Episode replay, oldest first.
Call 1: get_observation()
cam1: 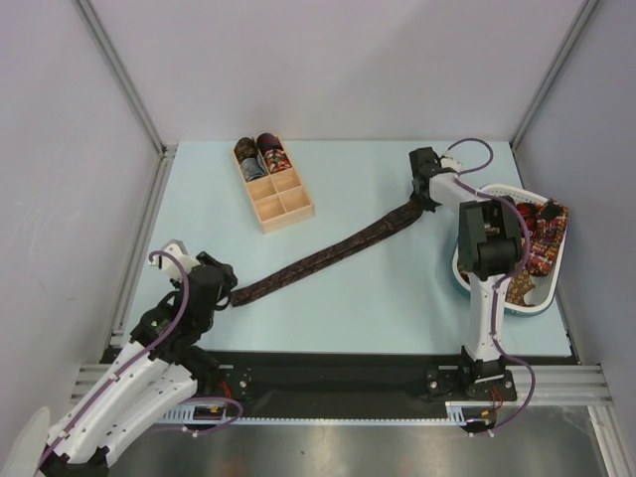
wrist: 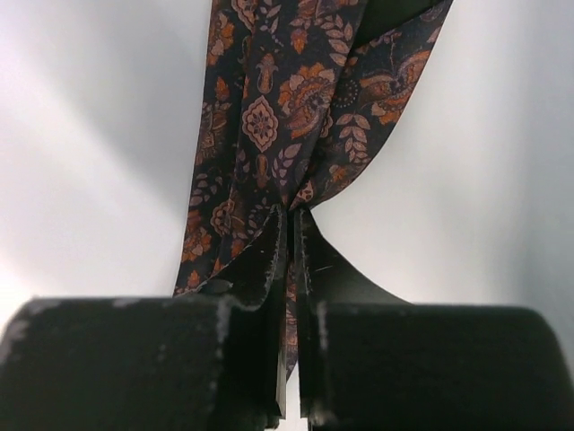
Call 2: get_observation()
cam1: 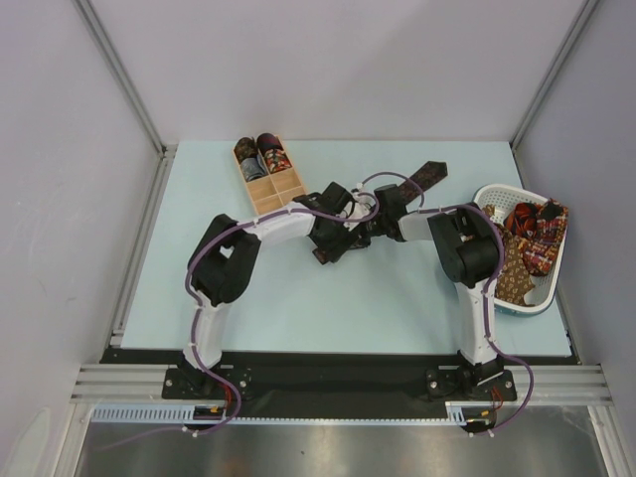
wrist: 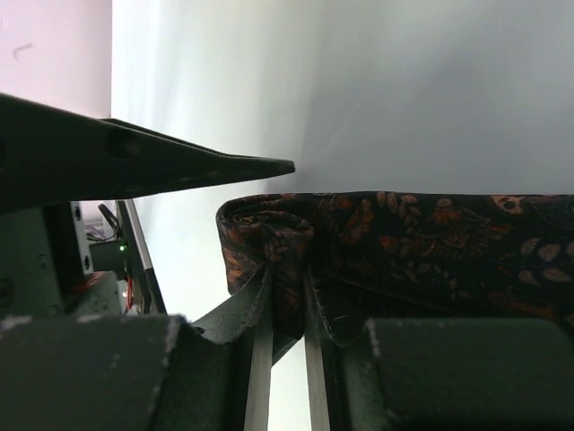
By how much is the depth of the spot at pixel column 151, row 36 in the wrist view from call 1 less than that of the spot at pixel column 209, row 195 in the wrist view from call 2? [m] 0.127 m
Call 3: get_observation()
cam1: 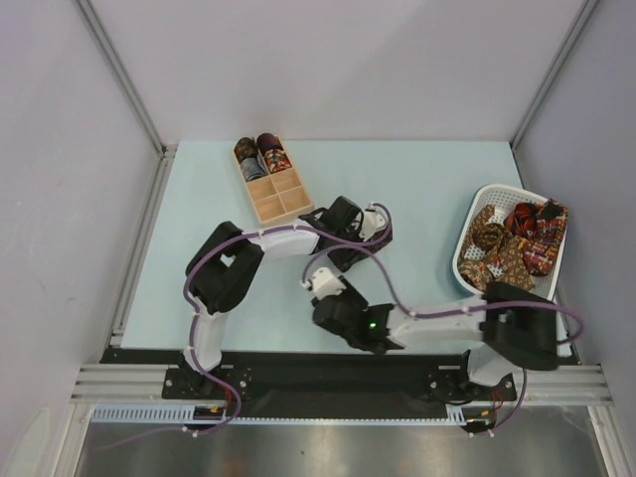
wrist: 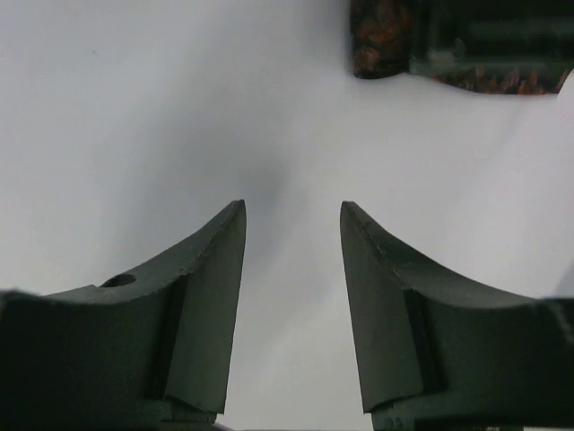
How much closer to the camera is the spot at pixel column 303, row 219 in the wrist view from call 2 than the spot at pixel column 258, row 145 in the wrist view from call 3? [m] 0.065 m
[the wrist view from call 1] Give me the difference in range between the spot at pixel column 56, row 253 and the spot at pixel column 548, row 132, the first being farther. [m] 0.028 m
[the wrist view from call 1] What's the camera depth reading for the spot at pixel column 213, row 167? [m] 0.163 m
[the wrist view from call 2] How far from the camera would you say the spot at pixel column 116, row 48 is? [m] 0.545 m
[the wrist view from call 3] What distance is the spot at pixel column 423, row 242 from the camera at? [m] 0.251 m
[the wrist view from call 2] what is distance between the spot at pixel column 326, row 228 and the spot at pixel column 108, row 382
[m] 0.112 m
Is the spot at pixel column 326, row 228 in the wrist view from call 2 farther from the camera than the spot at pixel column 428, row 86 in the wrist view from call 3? no
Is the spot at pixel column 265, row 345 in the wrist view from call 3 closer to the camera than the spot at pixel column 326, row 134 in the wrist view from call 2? no
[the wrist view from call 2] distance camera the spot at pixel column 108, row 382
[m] 0.032 m
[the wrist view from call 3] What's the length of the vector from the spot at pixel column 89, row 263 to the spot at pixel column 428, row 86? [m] 0.244 m
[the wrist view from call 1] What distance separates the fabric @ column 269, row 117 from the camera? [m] 0.152 m
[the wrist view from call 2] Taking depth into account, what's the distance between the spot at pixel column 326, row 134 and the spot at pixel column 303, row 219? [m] 0.042 m
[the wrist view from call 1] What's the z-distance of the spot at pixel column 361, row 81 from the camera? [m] 0.155 m
